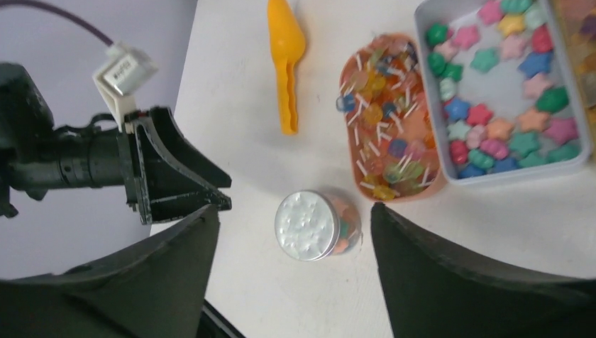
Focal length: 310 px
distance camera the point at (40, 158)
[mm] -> 274
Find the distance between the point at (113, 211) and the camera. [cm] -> 79.4
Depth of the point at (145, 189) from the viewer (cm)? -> 27.9
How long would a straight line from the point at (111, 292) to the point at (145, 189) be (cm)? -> 23.9
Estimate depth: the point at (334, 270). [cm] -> 41.0
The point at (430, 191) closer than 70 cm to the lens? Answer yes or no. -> Yes
